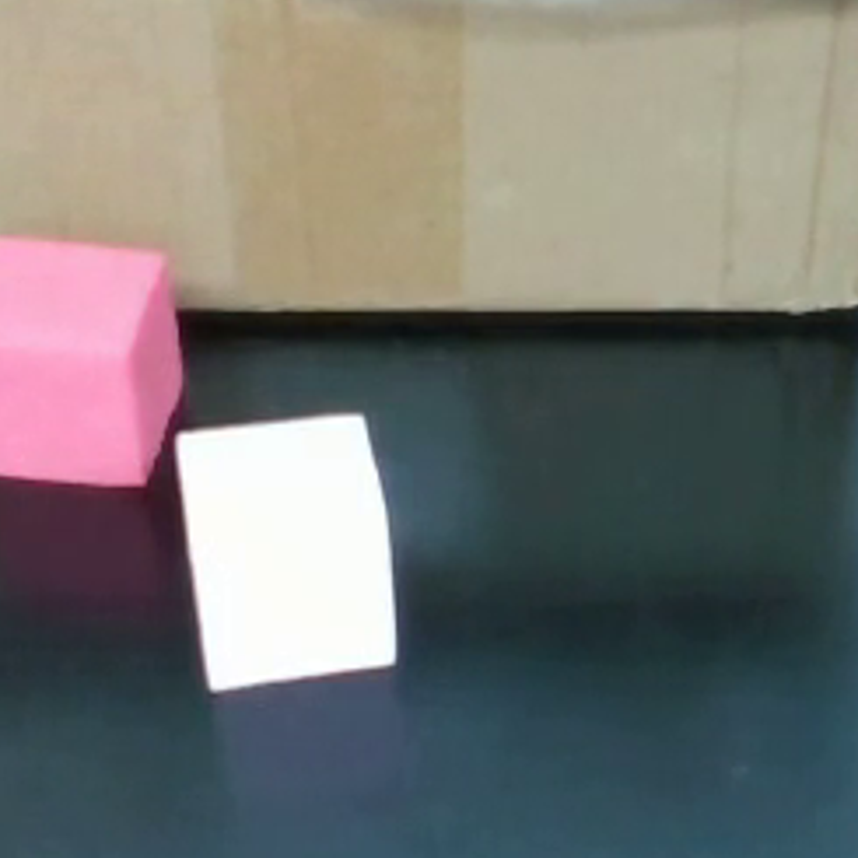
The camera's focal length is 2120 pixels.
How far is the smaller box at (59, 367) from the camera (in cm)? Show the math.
True size ≈ 5.2 cm
Edge pixels: (49, 482), (70, 245)
Apparent size = √((70 - 49)² + (482 - 245)²) = 238 px
Depth = focal length × true size / apparent size = 2120 × 5.2 / 238 = 46.3 cm
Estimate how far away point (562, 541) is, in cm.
45.4
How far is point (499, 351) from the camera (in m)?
0.504
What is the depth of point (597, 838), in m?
0.392
